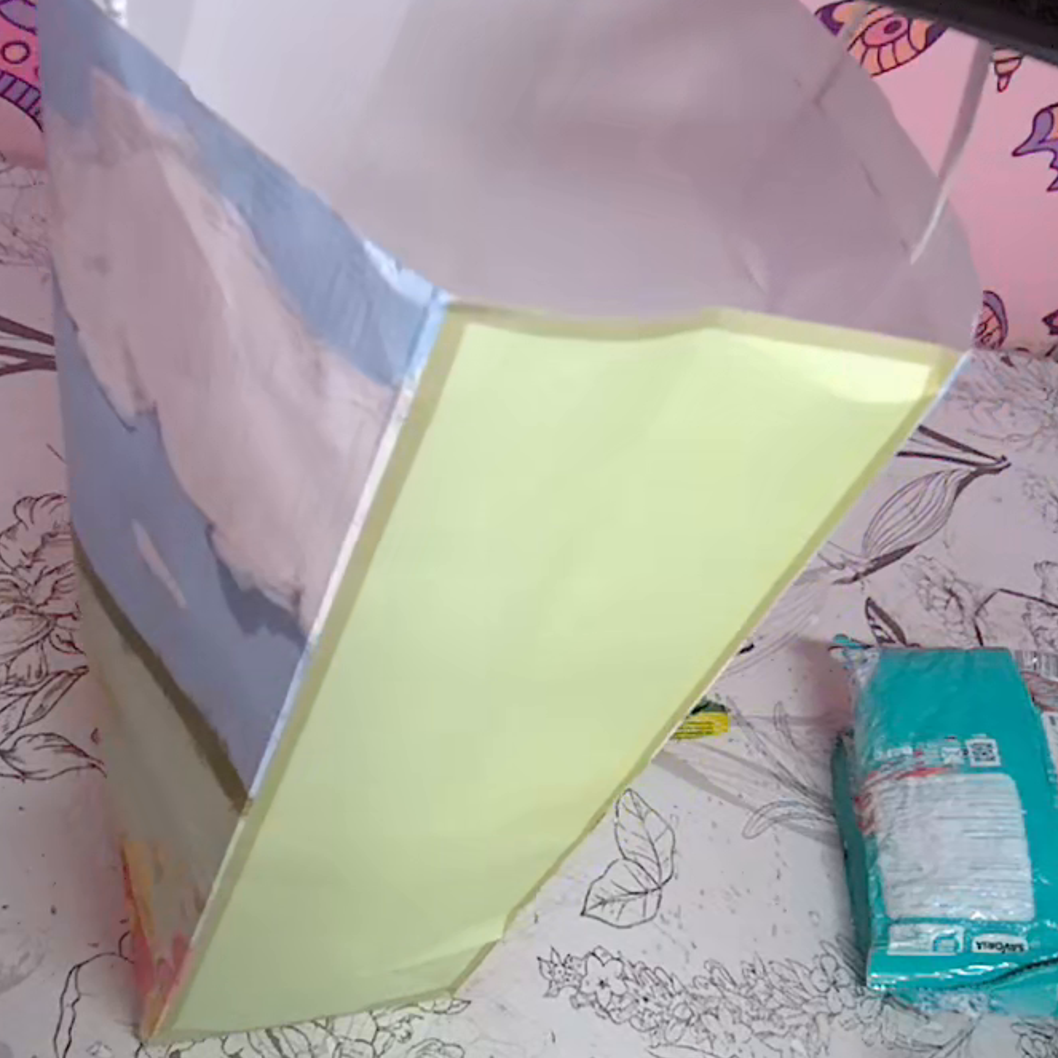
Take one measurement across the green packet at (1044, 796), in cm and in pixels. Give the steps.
Actual span ≈ 15.2 cm
Opposite edges: (1029, 1018), (1054, 662)
Span in the image = sqrt((1054 - 1029)^2 + (1018 - 662)^2) = 357 px
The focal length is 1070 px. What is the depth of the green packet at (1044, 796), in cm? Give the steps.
Distance = focal length * actual span / span in the image = 1070 * 15.2 / 357 = 45.6 cm
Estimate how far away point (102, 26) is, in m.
0.166
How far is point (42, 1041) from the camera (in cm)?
33.1
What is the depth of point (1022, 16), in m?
0.172
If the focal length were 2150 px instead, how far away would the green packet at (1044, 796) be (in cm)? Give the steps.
Distance = focal length * actual span / span in the image = 2150 * 15.2 / 357 = 91.5 cm
